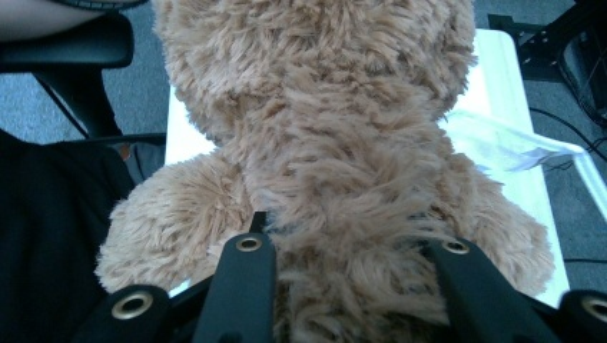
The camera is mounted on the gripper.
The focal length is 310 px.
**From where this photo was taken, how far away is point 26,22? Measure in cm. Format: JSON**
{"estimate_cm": 36.4}

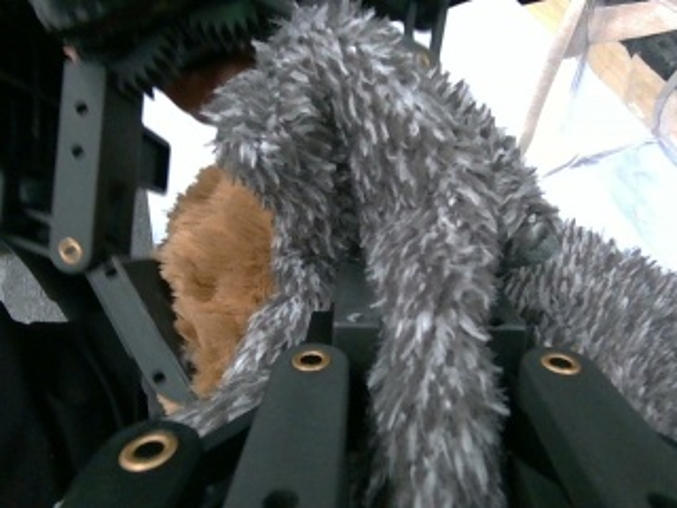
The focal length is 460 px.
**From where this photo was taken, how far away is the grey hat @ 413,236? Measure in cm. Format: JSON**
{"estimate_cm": 7.8}

